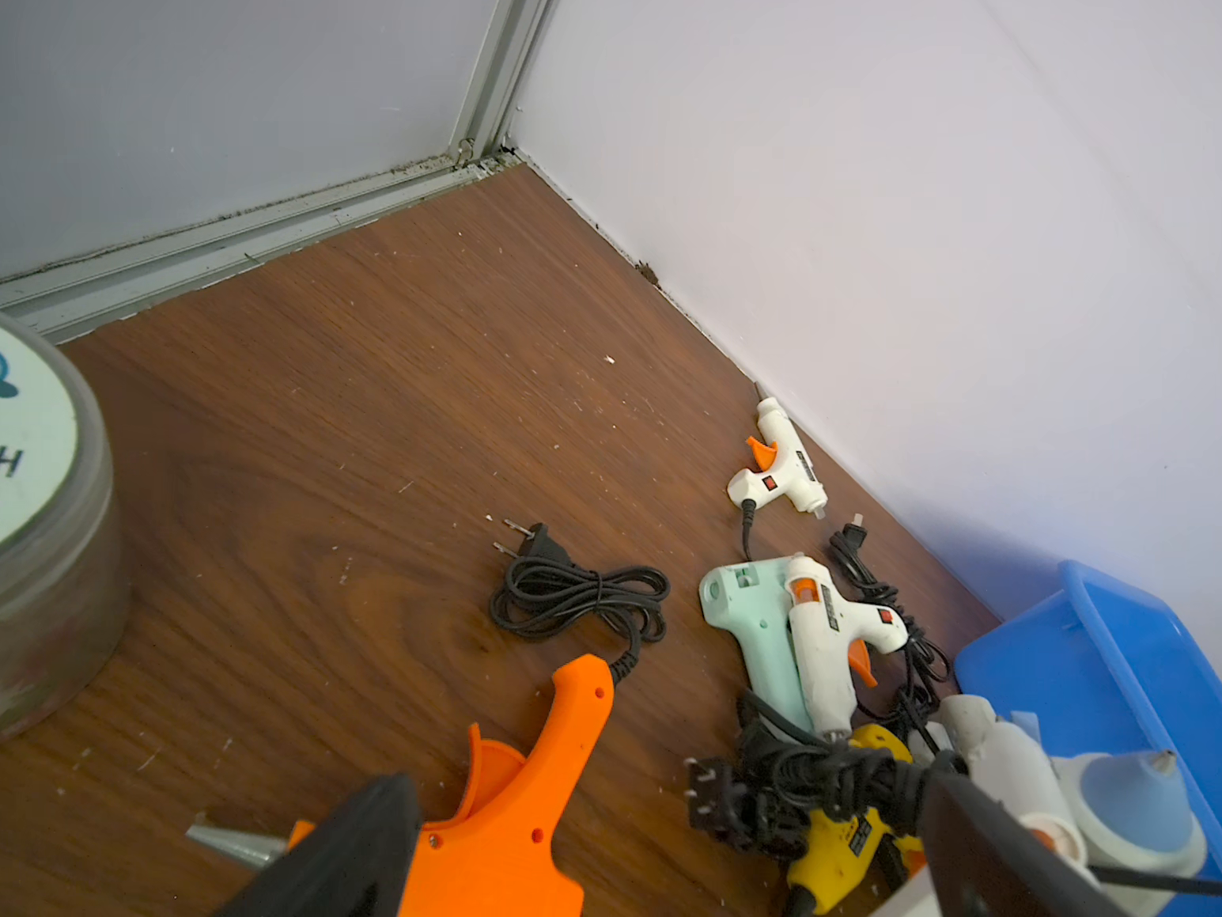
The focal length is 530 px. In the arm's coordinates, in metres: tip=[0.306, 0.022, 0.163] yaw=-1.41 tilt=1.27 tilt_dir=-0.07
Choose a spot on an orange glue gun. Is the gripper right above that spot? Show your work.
Orange glue gun: pixel (523, 807)
Spot straight below the gripper: (404, 885)
Offset right in the image ≈ 0.030 m
Offset up in the image ≈ 0.022 m
Image right, in the arm's axes = (cos(yaw), sin(yaw)) = (cos(-1.41), sin(-1.41)) = (0.160, -0.987)
Image up, in the arm's axes = (-sin(yaw), cos(yaw)) = (0.987, 0.160)
Move = offset right × image right + offset up × image up = 0.030 × (0.160, -0.987) + 0.022 × (0.987, 0.160) = (0.027, -0.026) m
Goal = tip + move = (0.306, 0.022) + (0.027, -0.026) = (0.333, -0.004) m
Length of the move = √(0.027² + (-0.026)²) = 0.037 m
Lined up (within 0.02 m)? 0.037 ≥ 0.02, so no
